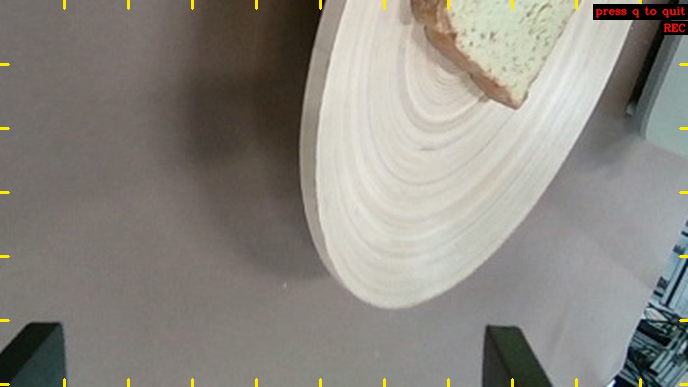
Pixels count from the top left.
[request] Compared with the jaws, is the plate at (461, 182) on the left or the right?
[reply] right
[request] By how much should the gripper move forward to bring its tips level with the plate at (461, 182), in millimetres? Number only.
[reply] 231
